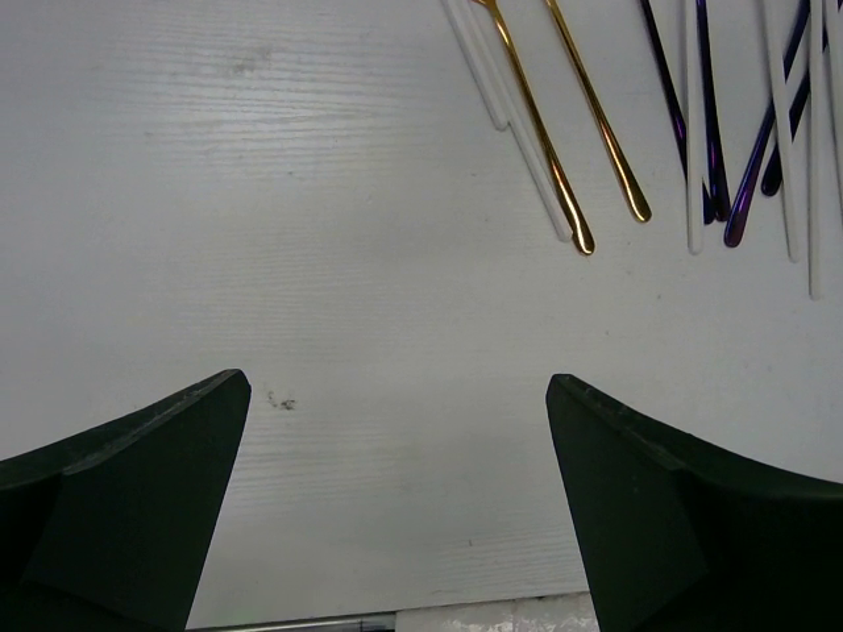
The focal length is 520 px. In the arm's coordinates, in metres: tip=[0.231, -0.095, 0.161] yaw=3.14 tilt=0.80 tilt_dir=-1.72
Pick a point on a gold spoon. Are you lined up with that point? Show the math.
Gold spoon: at (584, 242)
Spot straight below the gripper: (370, 329)
Gap right in the picture ≈ 0.126 m
Gap up in the picture ≈ 0.051 m
Picture right, in the arm's axes = (cos(yaw), sin(yaw)) = (cos(3.14), sin(3.14)) = (-1.000, 0.002)
Picture up, in the arm's axes = (-sin(yaw), cos(yaw)) = (-0.002, -1.000)
Move = gap right · picture right + gap up · picture up = 0.126 · (-1.000, 0.002) + 0.051 · (-0.002, -1.000) = (-0.126, -0.051) m
New position = tip + move = (0.231, -0.095) + (-0.126, -0.051) = (0.105, -0.146) m
Distance to move = √((-0.126)² + (-0.051)²) = 0.136 m
Lined up (within 0.02 m)? 0.136 ≥ 0.02, so no
